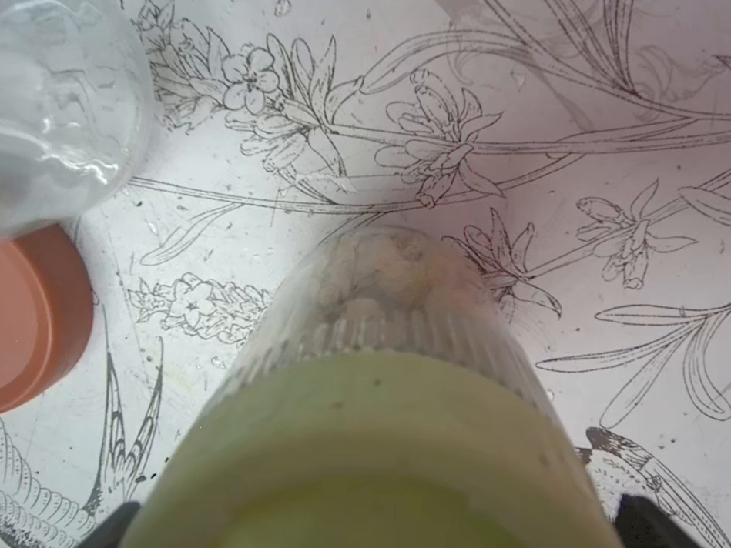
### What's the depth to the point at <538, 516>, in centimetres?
Depth: 6.8cm.

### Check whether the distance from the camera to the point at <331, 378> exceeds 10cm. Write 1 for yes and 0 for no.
0

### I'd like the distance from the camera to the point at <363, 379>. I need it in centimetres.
7.6cm or so.

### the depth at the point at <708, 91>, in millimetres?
Roughly 178mm from the viewpoint.

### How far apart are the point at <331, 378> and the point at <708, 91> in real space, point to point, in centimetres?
Roughly 17.9cm in a straight line.

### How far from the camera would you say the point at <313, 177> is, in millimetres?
Its depth is about 196mm.

